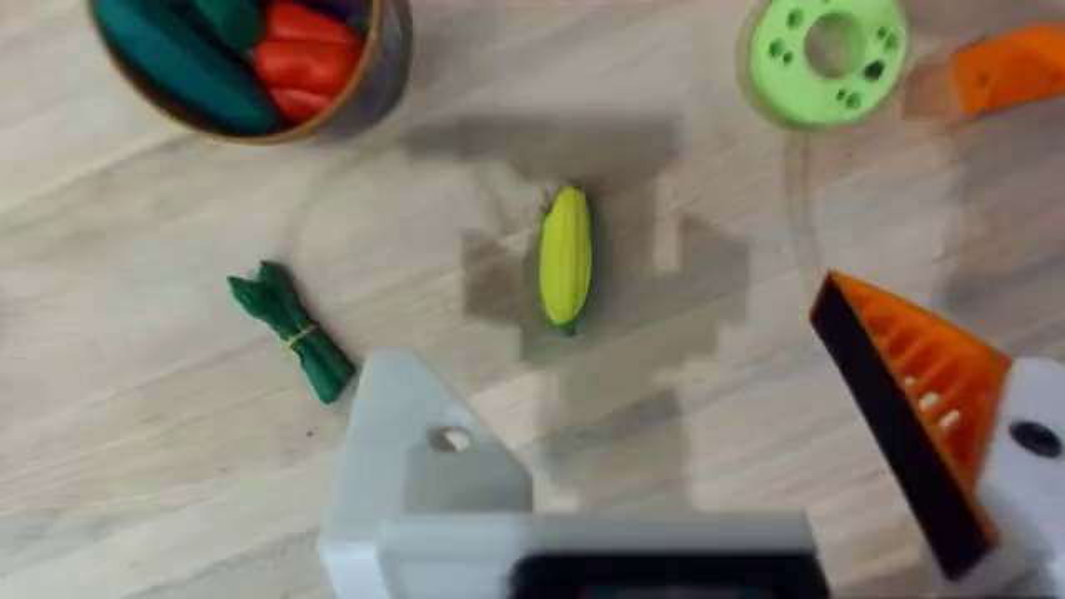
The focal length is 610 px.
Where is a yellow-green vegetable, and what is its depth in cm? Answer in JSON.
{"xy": [566, 255], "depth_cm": 37.3}
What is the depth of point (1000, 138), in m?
0.408
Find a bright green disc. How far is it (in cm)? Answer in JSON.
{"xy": [827, 54], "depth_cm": 40.4}
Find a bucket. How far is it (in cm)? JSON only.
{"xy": [250, 67], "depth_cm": 34.1}
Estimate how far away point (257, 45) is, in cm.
34.0
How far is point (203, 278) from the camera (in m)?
0.408
